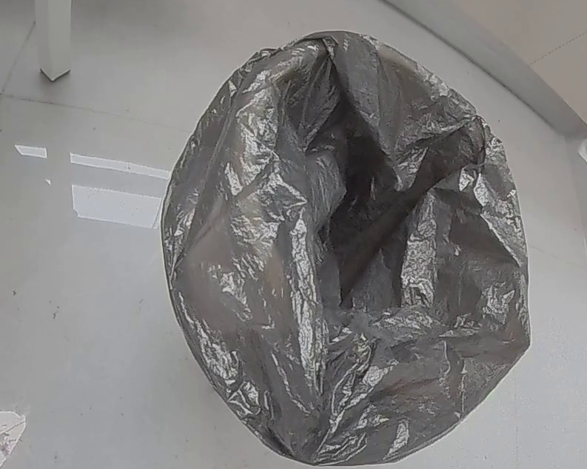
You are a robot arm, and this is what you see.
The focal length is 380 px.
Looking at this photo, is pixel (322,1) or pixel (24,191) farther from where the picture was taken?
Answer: Pixel (322,1).
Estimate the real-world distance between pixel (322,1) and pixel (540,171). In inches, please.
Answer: 26.4 inches.
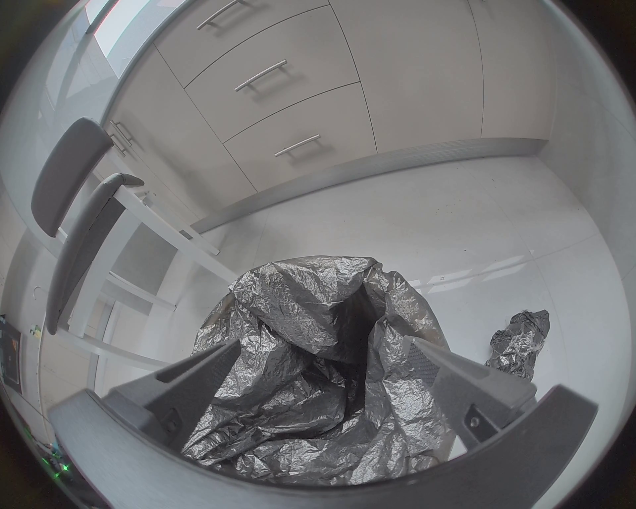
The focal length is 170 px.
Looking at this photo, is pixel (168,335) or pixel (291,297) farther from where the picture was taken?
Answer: Pixel (168,335).
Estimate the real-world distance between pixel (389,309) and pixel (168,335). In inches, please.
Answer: 35.0 inches.
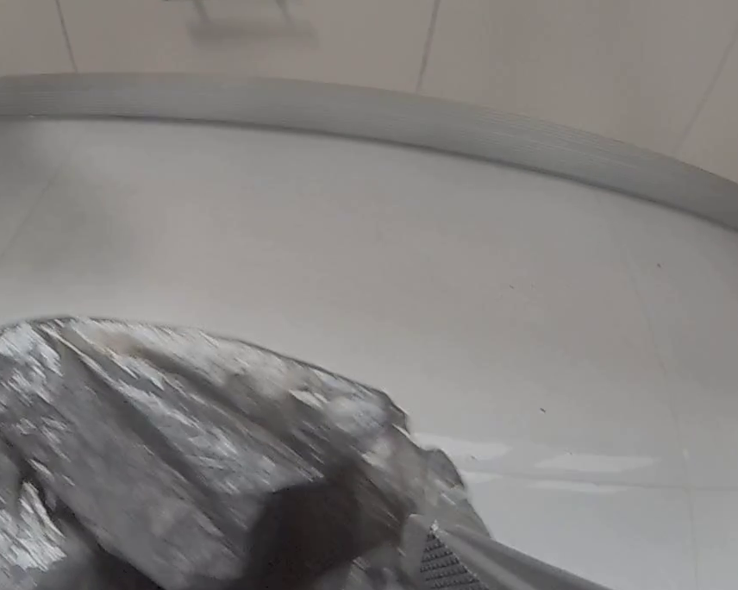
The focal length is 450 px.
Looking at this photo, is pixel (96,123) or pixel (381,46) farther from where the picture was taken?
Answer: Pixel (96,123).
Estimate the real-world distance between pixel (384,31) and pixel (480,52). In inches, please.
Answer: 4.5 inches.
